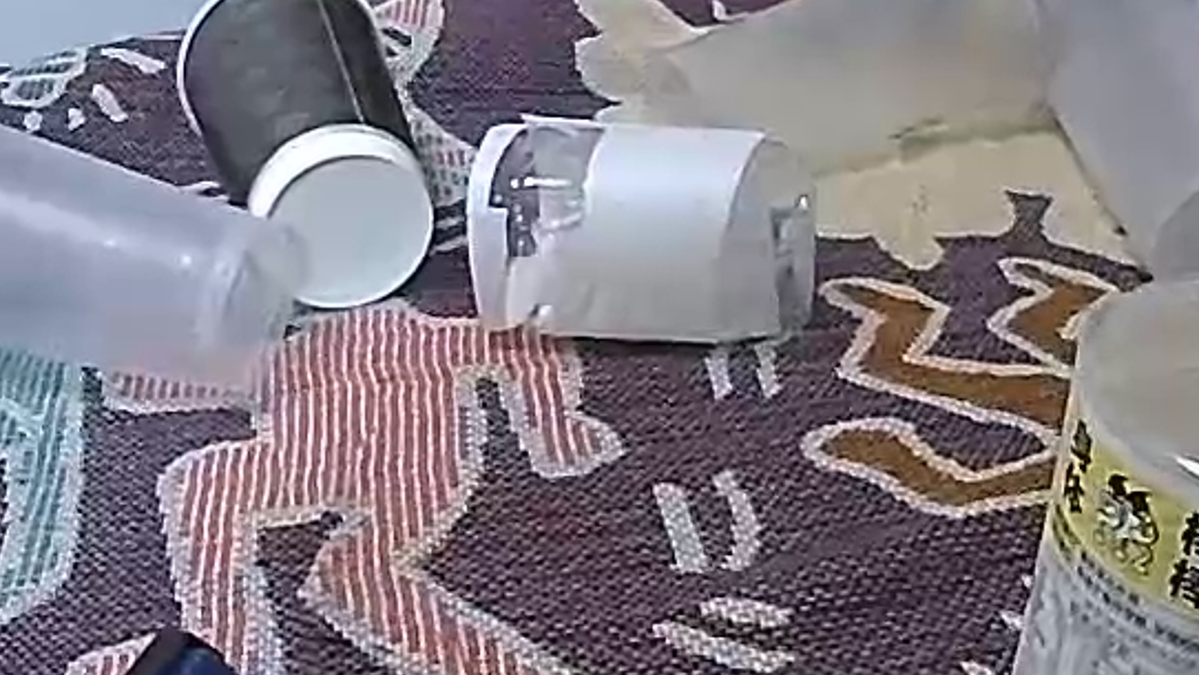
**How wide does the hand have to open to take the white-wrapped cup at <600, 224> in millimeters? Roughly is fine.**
66 mm

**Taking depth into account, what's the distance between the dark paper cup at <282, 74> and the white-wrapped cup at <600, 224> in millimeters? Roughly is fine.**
143 mm

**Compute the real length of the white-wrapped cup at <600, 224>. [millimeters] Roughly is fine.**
109 mm

